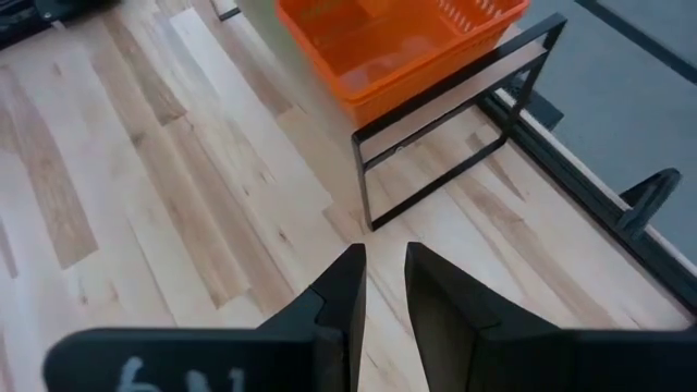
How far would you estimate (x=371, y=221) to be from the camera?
395 mm

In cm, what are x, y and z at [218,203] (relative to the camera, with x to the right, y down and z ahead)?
(-17.2, 0.6, 45.0)

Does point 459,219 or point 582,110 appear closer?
point 459,219

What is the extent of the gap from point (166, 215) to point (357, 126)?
0.31 m

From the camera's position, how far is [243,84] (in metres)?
0.53

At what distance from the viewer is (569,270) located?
1.296ft

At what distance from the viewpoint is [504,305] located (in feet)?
0.22

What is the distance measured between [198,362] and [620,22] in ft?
7.02

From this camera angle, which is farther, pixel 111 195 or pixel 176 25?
pixel 176 25

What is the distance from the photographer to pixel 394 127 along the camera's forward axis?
0.27 metres

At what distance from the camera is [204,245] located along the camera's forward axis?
0.43 m

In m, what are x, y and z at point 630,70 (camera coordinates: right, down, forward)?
(1.164, -0.540, 1.476)

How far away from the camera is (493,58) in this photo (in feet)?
0.92

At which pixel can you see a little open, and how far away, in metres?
[383,261], 0.410 metres

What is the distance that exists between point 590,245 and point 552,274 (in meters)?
0.06

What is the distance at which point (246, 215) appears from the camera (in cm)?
44.0

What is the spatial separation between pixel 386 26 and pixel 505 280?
0.30 metres

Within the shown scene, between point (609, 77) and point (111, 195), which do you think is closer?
point (111, 195)
